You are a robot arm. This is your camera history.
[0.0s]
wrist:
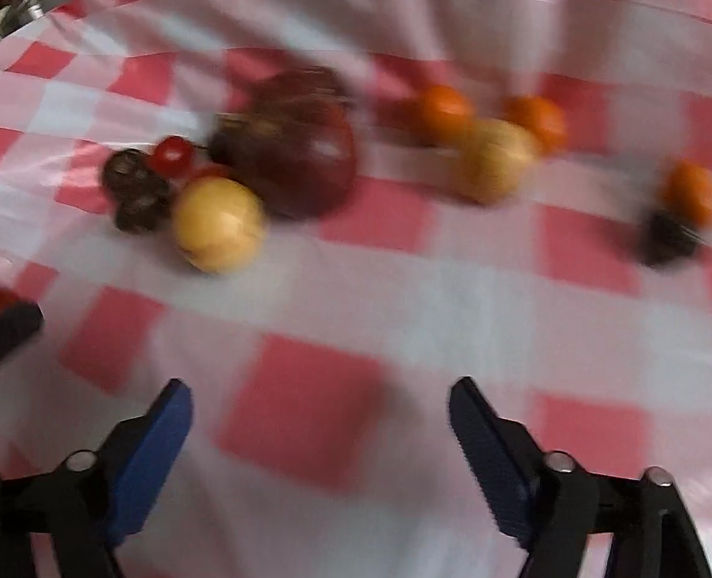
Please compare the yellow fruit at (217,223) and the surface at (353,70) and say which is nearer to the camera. The yellow fruit at (217,223)
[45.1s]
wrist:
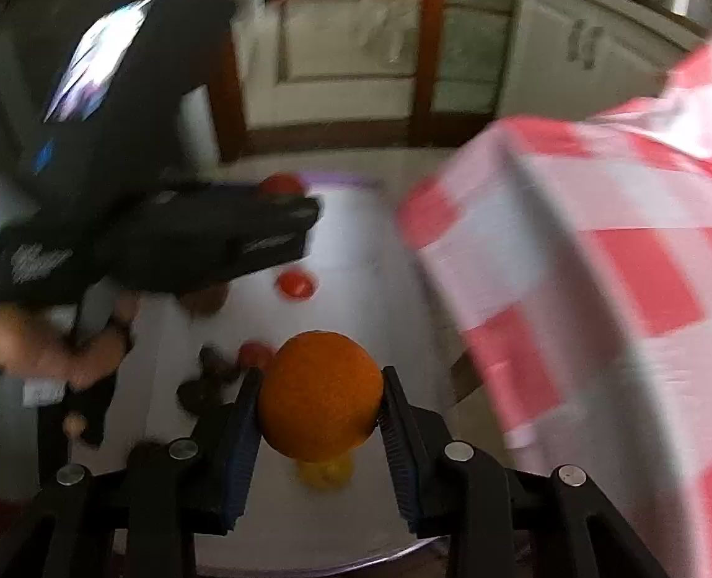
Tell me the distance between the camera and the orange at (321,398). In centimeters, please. Approximately 9.6 cm
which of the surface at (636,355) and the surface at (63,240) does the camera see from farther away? The surface at (636,355)
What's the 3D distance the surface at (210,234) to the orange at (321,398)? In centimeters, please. Approximately 5.8 cm
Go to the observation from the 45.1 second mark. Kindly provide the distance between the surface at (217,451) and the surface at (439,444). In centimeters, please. Approximately 5.2 cm
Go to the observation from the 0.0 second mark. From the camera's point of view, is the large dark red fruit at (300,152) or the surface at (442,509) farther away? The large dark red fruit at (300,152)
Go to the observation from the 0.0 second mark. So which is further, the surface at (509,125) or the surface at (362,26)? The surface at (362,26)
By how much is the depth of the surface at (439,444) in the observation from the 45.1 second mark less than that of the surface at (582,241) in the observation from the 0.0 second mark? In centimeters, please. 8.9 cm
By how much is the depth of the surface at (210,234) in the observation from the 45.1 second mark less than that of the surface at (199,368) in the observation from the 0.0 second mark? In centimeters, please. 4.4 cm
